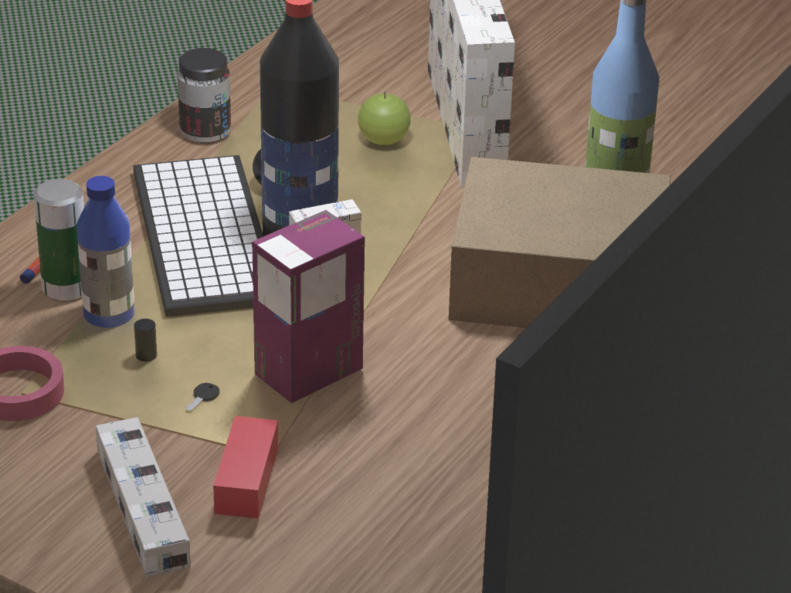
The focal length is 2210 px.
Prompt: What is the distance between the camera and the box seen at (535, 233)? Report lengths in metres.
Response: It's 2.42 m away.

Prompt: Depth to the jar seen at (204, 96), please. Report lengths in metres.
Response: Maybe 2.70 m.

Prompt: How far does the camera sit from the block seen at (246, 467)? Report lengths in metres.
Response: The camera is 2.18 m from the block seen at (246, 467).

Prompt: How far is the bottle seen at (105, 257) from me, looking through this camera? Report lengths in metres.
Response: 2.37 m from the camera.

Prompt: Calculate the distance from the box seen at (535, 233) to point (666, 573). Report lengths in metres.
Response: Roughly 0.49 m.

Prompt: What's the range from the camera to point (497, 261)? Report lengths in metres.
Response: I'd estimate 2.40 m.

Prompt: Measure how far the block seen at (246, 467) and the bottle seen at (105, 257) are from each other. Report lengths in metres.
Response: I get 0.33 m.

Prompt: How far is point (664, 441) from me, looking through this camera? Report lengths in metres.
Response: About 1.93 m.

